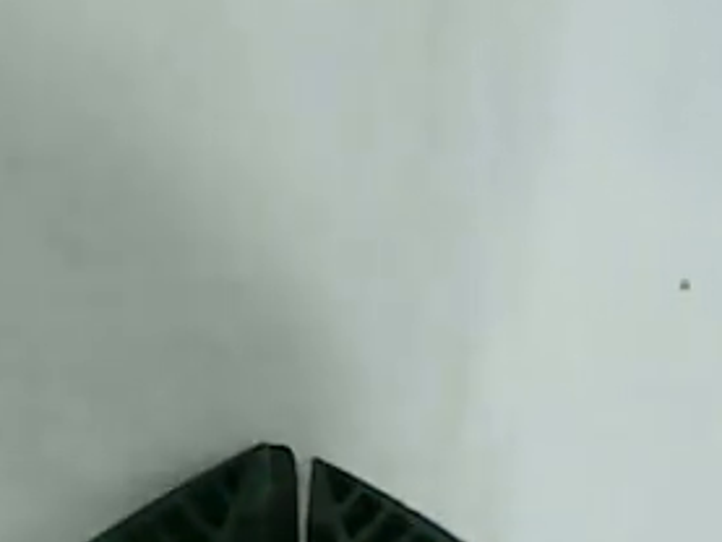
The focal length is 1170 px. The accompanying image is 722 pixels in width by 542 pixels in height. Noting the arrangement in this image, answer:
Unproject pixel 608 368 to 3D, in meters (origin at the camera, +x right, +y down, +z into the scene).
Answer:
(0.027, 0.011, 0.128)

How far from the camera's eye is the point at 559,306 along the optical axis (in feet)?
0.41

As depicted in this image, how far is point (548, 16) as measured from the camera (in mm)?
119

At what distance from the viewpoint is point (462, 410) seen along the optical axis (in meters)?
0.13

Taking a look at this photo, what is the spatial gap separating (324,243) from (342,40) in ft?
0.07

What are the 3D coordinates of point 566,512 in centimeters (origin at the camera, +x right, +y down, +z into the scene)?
(2.3, 2.7, 13.1)

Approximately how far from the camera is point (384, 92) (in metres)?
0.12

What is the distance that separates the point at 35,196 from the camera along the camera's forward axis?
120 mm

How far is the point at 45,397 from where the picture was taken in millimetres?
124

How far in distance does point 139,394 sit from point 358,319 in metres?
0.03

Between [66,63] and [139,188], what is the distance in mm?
14

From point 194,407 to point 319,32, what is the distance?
0.136 ft

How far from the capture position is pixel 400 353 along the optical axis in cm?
12.6

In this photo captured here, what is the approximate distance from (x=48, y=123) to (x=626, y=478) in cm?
7.3

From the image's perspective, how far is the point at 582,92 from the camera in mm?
121

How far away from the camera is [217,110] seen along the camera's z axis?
0.12 m

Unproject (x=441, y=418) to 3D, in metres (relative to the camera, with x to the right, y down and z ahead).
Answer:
(0.009, 0.016, 0.127)

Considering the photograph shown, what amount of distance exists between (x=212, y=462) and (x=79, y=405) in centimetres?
1.5
